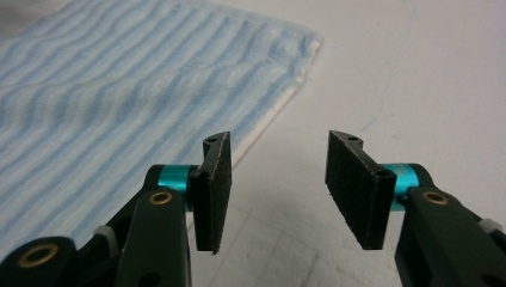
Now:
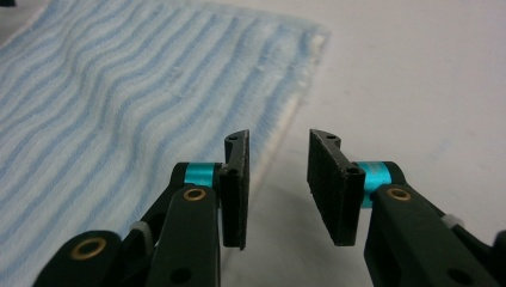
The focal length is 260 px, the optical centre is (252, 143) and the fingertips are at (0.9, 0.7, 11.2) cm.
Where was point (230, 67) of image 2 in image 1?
[243, 61]
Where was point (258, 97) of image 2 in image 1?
[263, 86]
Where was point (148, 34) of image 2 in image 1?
[169, 29]
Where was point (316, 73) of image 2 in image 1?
[311, 71]
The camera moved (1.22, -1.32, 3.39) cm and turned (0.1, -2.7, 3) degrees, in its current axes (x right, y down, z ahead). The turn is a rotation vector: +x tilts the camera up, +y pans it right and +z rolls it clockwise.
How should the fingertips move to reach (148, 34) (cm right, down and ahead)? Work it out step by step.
Match in image 1: (169, 29)
Lens distortion: small
With the camera's turn undone = (169, 29) rotated by (-0.1, 2.7, -3) degrees = (177, 35)
Shift in x = 177 - 148 = 29 px
Pixels from centre = 177 - 252 = -75 px
Depth = (focal length * move right - pixels from centre * move ahead) / shift = (260 * 1.22 - (-75) * 3.39) / 29 = (317.2 - (-254.25)) / 29 = 571.45 / 29 = 19.7 cm
Right of the camera = (x - centre x) * depth / focal length = (148 - 252) * 19.7 / 260 = -7.9 cm
Down from the camera = (y - centre y) * depth / focal length = (34 - 143) * 19.7 / 260 = -8.3 cm
From the fingertips = (right, down, depth) - fingertips = (-7.9, -8.3, 19.7) - (0.9, 0.7, 11.2) = (-8.8, -9.0, 8.5) cm
Between the fingers? no
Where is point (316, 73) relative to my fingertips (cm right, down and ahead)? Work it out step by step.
Match in image 1: (311, 71)
Lens distortion: small
With the camera's turn undone = (311, 71) rotated by (-0.1, 2.7, -3) degrees = (320, 67)
Shift in y = 67 - 73 = -6 px, too small to triangulate
Depth by eye: about 14.8 cm
Right of the camera = (x - centre x) * depth / focal length = (316 - 252) * 14.8 / 260 = 3.6 cm
Down from the camera = (y - centre y) * depth / focal length = (73 - 143) * 14.8 / 260 = -4.0 cm
From the fingertips = (right, down, depth) - fingertips = (3.6, -4.0, 14.8) - (0.9, 0.7, 11.2) = (2.7, -4.7, 3.6) cm
Between the fingers? no
